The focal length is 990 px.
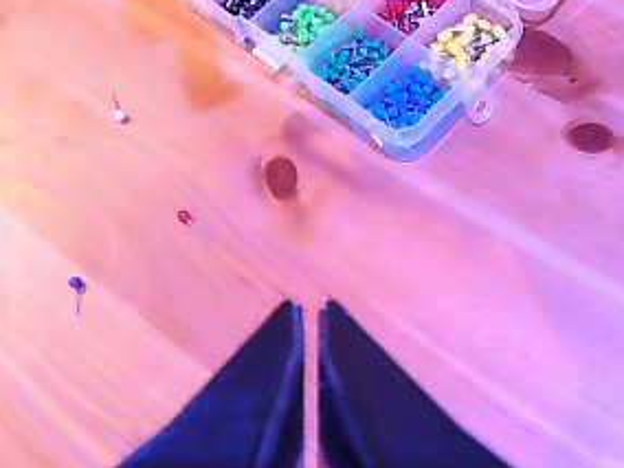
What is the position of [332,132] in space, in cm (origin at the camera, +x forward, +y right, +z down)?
(33.9, 0.7, -3.5)

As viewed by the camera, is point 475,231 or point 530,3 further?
point 530,3

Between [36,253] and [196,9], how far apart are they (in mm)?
109

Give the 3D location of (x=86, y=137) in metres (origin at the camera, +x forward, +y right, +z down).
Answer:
(0.356, -0.081, -0.035)

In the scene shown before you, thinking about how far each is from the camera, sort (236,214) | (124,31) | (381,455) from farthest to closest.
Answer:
(124,31), (236,214), (381,455)

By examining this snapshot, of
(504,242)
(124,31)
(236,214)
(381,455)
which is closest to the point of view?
(381,455)

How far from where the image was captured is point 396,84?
332 mm

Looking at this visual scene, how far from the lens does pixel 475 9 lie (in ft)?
1.117

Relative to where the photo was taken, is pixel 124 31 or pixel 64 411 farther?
pixel 124 31

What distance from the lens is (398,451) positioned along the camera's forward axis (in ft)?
0.307

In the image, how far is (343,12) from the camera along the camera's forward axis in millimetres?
341

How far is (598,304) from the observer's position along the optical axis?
11.73 inches

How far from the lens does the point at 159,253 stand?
1.083 ft

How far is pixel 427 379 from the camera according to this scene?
297 millimetres

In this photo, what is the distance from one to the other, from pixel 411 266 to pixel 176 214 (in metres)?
0.082

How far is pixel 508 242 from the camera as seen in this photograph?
311 mm

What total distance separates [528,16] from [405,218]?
8.9cm

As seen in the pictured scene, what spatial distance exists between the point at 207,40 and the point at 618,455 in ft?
0.652

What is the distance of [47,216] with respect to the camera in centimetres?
34.4

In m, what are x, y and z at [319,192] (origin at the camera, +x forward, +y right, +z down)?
(0.330, 0.003, -0.014)

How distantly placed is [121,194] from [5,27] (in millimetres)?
98

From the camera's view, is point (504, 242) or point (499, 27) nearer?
point (504, 242)

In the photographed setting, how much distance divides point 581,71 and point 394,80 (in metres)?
0.063
